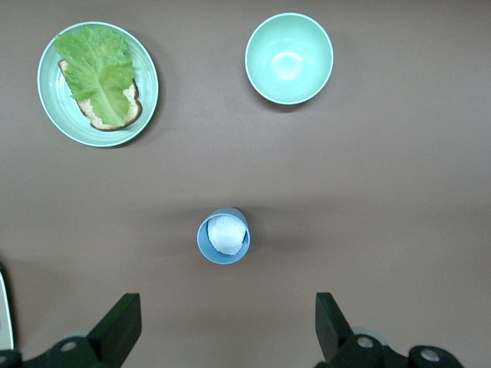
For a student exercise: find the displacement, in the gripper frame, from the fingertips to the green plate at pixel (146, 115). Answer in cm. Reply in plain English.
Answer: Estimate: 16.4 centimeters to the left, 15.4 centimeters up and 35.5 centimeters forward.
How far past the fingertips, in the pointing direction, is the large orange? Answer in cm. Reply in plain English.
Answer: No large orange in view, so I can't say.
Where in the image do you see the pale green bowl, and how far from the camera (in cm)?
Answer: (289, 57), 49.2 centimeters
